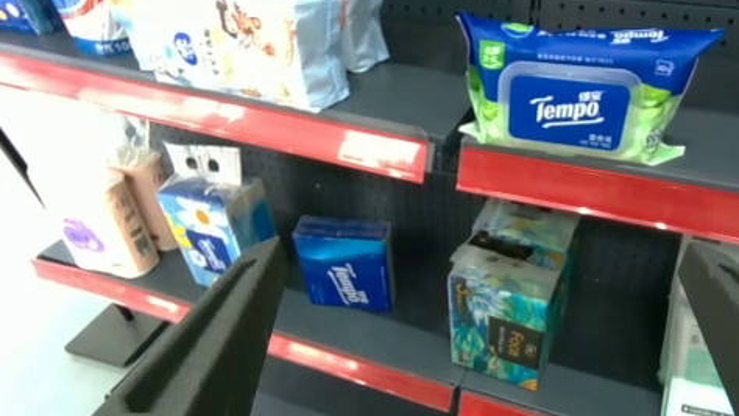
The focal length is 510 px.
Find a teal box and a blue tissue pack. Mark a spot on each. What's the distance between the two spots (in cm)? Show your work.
Teal box: at (219, 215), depth ≈ 77.8 cm
Blue tissue pack: at (343, 246), depth ≈ 77.4 cm
Offset across the image ≈ 19.9 cm
Depth offset = 77.8 - 77.4 = 0.4 cm
Straight-line distance = √(offset across the image² + depth offset²) = √(19.9² + 0.4²) = 19.9 cm
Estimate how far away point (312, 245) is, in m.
0.780
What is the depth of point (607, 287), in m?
0.884
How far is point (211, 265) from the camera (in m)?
0.863
